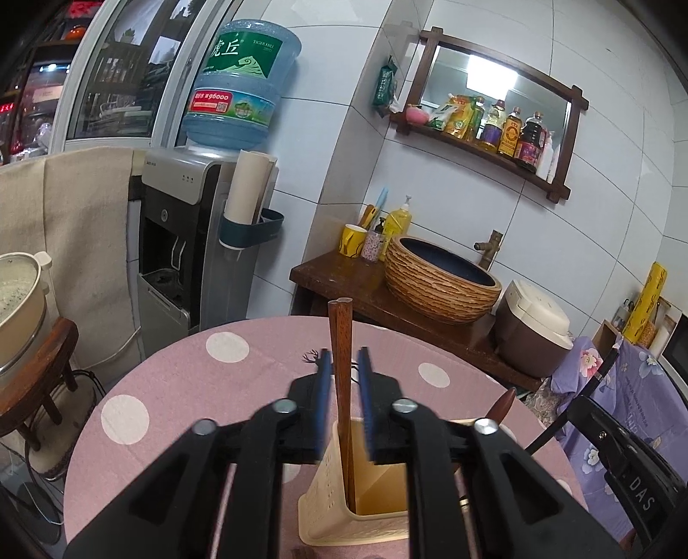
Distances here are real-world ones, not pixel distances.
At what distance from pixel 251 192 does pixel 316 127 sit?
0.958ft

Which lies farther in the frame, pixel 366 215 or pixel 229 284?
pixel 366 215

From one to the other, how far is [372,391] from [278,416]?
3.2cm

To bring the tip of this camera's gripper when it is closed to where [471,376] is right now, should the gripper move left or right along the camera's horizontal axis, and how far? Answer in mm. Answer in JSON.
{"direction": "right", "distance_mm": 276}

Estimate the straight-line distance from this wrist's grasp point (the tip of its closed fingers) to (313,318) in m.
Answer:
0.410

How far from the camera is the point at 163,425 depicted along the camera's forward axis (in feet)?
0.731

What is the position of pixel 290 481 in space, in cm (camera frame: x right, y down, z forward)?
(-5.9, 20.9, 22.6)

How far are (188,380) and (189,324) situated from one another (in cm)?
42.5

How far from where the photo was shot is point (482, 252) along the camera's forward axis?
3.100ft

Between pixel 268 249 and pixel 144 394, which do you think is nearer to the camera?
pixel 144 394

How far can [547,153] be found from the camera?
2.157ft

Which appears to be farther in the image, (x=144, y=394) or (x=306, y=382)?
(x=144, y=394)

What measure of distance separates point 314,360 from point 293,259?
0.442 m

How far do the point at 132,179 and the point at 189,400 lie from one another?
705 millimetres

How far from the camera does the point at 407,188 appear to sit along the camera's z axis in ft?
3.220

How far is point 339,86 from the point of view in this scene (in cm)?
58.1

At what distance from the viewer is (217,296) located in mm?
724

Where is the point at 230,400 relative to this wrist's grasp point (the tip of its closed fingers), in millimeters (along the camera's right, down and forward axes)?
(-147, 111, 167)

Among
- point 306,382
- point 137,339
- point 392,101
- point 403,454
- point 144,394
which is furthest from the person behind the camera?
point 137,339

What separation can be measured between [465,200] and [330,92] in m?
0.638

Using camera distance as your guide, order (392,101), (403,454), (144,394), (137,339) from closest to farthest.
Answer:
1. (403,454)
2. (144,394)
3. (392,101)
4. (137,339)

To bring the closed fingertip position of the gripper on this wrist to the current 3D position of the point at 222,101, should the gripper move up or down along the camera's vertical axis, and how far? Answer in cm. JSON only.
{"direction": "up", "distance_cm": 48.9}

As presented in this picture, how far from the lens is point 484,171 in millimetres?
850

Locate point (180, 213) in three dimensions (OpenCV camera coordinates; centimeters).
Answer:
(-40.2, -18.4, 53.9)

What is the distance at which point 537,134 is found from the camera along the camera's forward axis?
63.5 cm

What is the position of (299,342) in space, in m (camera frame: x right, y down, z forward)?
(-0.078, 0.094, 0.454)

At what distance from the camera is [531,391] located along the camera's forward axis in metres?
0.566
